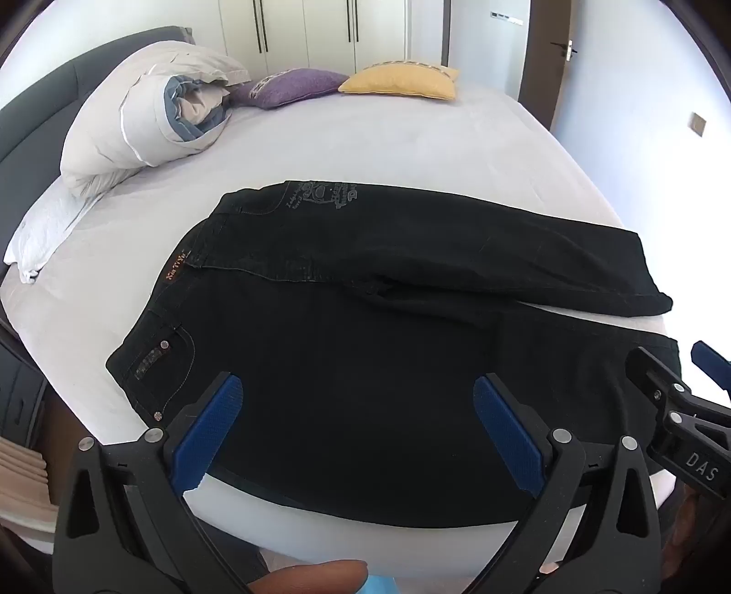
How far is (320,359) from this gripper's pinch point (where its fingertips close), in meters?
0.128

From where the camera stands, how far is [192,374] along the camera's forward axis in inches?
9.69

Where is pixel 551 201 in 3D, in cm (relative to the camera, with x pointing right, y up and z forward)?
(35.5, 18.0, 41.8)

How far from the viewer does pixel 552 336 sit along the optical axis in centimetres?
25.0

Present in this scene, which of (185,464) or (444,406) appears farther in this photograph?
(444,406)

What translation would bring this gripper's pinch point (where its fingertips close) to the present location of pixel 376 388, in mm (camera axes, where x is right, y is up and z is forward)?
(15, -41, 105)

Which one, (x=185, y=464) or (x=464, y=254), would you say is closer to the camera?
(x=185, y=464)

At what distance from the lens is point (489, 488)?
17.3cm

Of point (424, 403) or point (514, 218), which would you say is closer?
point (424, 403)

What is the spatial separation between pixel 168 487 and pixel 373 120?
0.811 m

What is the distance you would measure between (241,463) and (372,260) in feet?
0.779

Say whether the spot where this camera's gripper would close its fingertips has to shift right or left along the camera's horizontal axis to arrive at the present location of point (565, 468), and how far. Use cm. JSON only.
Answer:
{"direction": "right", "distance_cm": 6.0}

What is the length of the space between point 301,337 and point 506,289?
0.220 metres

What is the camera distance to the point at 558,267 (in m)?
0.290

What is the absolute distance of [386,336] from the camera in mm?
266

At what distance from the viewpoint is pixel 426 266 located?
29.5 centimetres

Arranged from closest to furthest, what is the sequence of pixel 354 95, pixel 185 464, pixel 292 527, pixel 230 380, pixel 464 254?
1. pixel 185 464
2. pixel 230 380
3. pixel 292 527
4. pixel 464 254
5. pixel 354 95

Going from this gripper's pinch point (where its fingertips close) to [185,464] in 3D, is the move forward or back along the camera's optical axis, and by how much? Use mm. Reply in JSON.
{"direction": "back", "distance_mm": 65}

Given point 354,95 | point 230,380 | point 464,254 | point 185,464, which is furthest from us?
point 354,95

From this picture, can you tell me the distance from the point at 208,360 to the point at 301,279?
0.132 metres

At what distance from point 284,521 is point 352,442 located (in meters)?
0.096

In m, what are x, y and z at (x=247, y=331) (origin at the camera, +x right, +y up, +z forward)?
(-0.112, -0.032, 0.273)

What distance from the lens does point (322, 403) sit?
8.96 inches

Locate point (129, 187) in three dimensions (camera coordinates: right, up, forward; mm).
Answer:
(-729, 356, 639)

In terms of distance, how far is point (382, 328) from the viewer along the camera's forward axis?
0.270 metres

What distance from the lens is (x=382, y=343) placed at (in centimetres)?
26.1

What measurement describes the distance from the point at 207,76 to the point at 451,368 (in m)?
1.113
